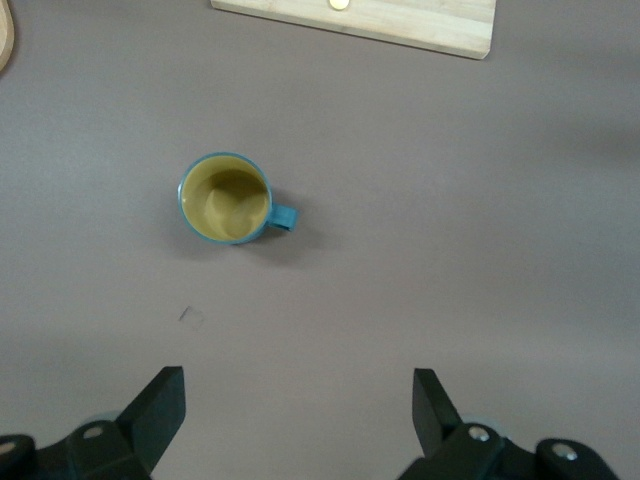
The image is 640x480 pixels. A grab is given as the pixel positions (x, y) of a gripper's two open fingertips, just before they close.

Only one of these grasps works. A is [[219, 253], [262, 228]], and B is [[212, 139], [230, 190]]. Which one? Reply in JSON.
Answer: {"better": "B", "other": "finger_hits_object"}

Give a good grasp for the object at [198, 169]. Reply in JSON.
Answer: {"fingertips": [[243, 212], [267, 253]]}

